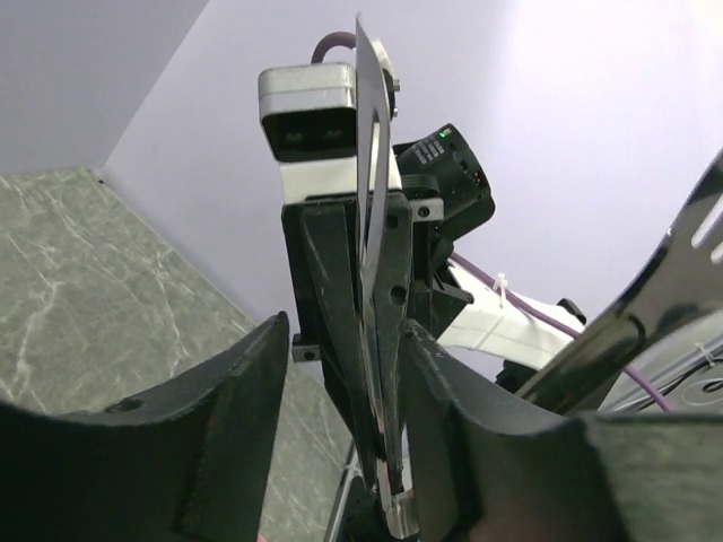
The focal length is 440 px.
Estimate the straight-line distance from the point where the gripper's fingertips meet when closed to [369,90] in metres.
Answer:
0.094

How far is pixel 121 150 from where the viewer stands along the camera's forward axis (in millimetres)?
844

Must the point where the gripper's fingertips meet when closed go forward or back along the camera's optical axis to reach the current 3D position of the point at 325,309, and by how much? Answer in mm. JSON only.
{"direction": "forward", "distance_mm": 49}

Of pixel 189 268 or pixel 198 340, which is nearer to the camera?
pixel 198 340

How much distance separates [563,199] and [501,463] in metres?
0.810

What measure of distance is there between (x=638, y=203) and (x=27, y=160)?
3.293 ft

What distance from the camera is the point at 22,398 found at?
46.8cm

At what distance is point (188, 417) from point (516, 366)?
474mm

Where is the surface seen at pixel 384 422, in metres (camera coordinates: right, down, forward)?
(0.010, 0.061, 0.182)

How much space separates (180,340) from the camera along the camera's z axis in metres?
0.685

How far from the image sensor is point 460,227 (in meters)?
0.308

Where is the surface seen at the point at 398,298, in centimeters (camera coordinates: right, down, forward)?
(1.7, 1.1, 20.1)

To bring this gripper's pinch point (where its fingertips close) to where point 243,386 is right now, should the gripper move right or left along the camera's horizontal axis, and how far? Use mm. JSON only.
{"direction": "left", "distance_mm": 18}

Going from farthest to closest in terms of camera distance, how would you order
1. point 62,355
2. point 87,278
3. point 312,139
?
point 87,278 > point 62,355 > point 312,139

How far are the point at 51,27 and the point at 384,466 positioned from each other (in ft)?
2.194

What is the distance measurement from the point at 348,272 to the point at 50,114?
68.6 cm

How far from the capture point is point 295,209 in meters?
0.206

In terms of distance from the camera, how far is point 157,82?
79.1 cm

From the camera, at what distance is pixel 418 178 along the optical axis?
0.244m

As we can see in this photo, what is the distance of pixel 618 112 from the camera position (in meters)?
0.712

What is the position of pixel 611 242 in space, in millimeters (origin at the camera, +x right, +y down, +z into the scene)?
(447, -56, 780)

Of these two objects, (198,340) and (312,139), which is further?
(198,340)

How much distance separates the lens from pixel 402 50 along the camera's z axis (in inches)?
28.49

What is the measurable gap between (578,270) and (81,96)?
2.898 ft

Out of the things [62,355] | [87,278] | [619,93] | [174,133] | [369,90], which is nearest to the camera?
[369,90]

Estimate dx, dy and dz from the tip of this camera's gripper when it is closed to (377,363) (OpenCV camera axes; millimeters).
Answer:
(14, 21, 42)

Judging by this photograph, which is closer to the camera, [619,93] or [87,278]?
[87,278]
